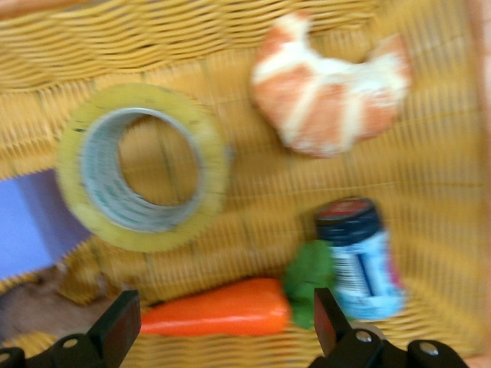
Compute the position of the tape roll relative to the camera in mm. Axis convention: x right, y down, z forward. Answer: (-81, 28, 210)
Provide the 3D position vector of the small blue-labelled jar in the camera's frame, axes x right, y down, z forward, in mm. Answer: (85, 74, 205)
